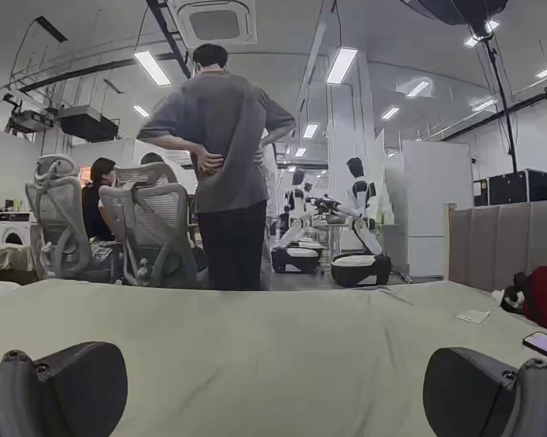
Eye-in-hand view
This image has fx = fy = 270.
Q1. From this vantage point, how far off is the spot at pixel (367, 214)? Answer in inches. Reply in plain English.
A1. Relative to the camera, the spot at pixel (367, 214) sits at a depth of 124.3 inches.

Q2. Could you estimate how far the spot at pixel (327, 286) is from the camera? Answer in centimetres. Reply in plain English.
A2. The spot at pixel (327, 286) lies at roughly 305.2 centimetres from the camera.

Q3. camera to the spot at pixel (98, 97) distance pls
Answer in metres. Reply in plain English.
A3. From where the picture was taken, the spot at pixel (98, 97) is about 5.826 metres away.

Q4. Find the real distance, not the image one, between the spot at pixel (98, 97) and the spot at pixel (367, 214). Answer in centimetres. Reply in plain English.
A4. The real-world distance between the spot at pixel (98, 97) and the spot at pixel (367, 214) is approximately 715.2 centimetres.

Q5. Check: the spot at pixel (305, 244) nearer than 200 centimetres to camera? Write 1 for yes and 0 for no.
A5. 0

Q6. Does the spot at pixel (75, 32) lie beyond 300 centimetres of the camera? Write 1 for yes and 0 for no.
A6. 1

